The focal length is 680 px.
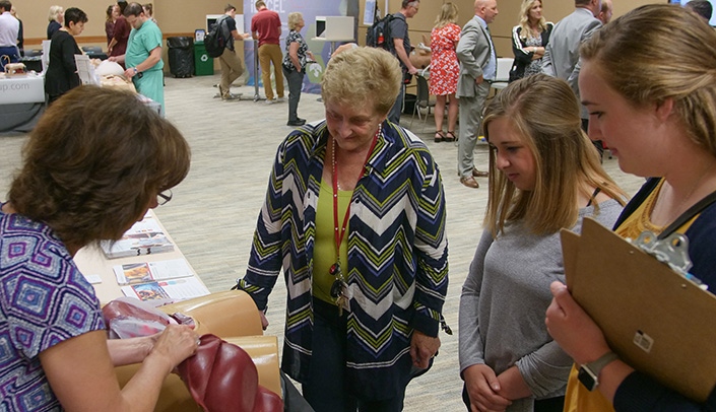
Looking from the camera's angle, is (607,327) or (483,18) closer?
(607,327)

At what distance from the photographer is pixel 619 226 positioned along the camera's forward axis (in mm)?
1362

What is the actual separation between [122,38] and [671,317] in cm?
1102

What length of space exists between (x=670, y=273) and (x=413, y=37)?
36.8ft

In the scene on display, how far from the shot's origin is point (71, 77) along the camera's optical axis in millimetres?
7609

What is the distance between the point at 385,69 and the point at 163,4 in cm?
1628

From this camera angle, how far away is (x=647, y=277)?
996mm

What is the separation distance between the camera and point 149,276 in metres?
2.55

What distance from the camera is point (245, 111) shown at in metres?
11.2

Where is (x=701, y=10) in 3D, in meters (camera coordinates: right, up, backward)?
(3.01, 1.72, -6.00)

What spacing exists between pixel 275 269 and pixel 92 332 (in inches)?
39.7

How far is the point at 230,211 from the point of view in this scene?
5.79 metres

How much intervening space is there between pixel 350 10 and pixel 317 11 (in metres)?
0.82

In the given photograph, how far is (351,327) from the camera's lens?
6.55 feet

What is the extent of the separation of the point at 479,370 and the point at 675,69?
101 cm

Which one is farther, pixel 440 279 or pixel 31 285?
pixel 440 279

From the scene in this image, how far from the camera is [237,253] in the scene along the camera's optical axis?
487 cm

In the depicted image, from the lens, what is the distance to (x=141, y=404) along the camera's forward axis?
123 cm

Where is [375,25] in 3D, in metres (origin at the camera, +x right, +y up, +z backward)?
(0.22, 2.35, -8.90)

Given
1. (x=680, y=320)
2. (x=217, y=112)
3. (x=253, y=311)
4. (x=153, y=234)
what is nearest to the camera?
(x=680, y=320)

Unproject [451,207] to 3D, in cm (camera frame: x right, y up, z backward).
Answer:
(81, -1, -594)

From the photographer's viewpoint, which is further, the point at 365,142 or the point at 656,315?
the point at 365,142

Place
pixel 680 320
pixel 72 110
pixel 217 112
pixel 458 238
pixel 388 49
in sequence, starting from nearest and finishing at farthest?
pixel 680 320 < pixel 72 110 < pixel 458 238 < pixel 388 49 < pixel 217 112
